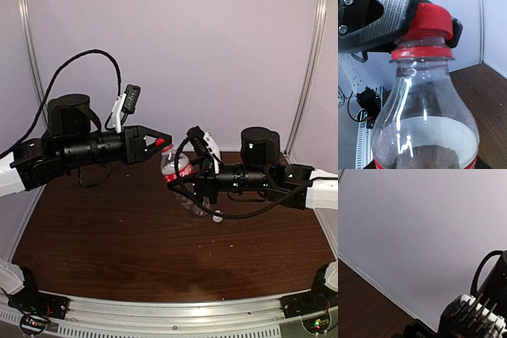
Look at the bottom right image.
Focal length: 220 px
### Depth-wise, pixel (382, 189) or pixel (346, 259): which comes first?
pixel (382, 189)

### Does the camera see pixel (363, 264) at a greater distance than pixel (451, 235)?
yes

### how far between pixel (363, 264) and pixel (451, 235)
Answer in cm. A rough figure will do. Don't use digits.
thirty-six centimetres

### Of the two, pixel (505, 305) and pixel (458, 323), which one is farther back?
pixel (505, 305)

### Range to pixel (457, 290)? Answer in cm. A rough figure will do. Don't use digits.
seventy-four centimetres

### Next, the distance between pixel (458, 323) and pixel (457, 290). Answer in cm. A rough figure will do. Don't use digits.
sixty-three centimetres

